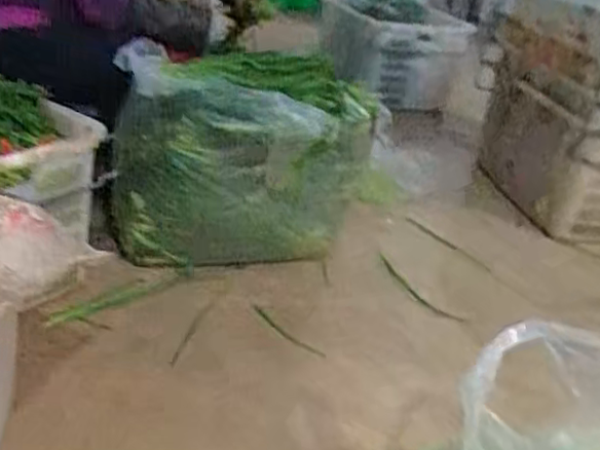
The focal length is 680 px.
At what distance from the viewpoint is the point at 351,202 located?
67.38 inches

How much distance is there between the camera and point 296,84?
1.566 meters

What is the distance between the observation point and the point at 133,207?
141.0 centimetres

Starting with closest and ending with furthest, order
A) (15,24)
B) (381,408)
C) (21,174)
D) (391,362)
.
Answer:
(21,174) < (381,408) < (391,362) < (15,24)

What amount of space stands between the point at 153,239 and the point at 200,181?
0.623ft

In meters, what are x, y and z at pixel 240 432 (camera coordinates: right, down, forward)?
(-0.105, 0.366, 1.182)

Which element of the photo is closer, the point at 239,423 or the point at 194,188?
the point at 239,423

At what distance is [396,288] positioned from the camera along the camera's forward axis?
165.0 centimetres

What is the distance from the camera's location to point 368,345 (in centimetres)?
143.1

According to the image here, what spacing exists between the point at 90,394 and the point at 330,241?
73.7 cm

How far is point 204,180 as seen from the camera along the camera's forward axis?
1443 millimetres

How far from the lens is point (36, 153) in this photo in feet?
3.731

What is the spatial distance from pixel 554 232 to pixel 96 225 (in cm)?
132.6

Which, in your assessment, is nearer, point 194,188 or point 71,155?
point 71,155

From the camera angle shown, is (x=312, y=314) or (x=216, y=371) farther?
(x=312, y=314)

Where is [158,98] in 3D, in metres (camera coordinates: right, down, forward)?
(-0.292, -0.261, 1.385)

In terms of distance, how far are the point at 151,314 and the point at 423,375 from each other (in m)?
0.554

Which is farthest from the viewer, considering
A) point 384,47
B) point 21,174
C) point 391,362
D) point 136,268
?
point 384,47

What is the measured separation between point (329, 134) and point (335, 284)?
1.237 feet

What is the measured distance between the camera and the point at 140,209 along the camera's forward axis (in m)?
1.431

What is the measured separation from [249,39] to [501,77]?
86.2 cm

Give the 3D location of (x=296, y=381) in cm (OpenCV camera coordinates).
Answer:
(-0.8, 29.3, 126.5)

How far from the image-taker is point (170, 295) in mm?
1415
